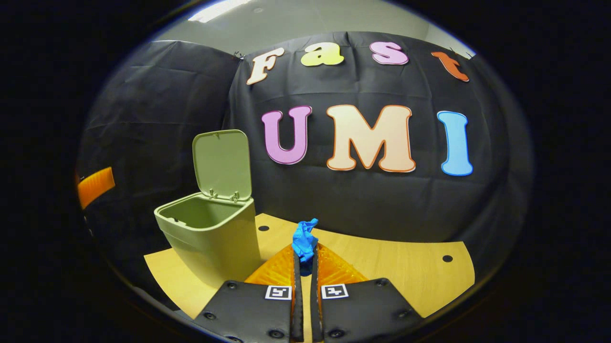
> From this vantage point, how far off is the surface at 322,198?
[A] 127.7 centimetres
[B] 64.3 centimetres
[B] 64.3 centimetres
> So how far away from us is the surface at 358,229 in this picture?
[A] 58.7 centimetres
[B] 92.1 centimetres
[A] 58.7 centimetres
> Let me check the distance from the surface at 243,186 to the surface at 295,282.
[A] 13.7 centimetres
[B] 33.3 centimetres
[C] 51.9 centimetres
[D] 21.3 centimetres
[B] 33.3 centimetres
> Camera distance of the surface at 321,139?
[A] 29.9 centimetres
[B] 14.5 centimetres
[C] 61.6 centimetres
[C] 61.6 centimetres
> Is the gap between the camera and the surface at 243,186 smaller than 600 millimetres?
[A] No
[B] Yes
[B] Yes
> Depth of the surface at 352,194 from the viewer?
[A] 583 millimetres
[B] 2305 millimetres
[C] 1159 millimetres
[A] 583 millimetres
